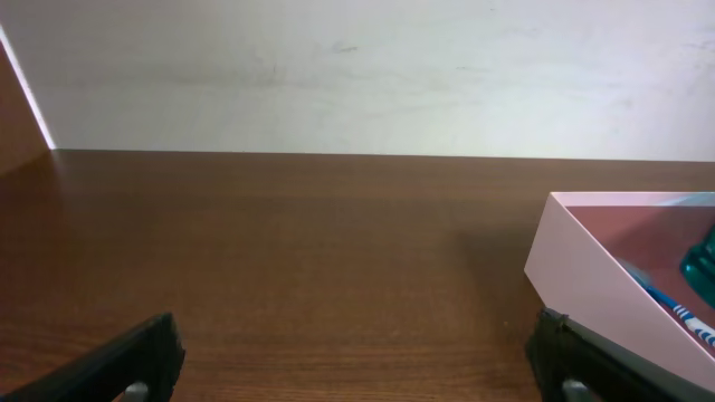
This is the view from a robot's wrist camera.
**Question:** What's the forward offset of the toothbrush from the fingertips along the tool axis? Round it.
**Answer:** 15 centimetres

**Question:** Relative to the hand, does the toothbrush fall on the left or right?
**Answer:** right

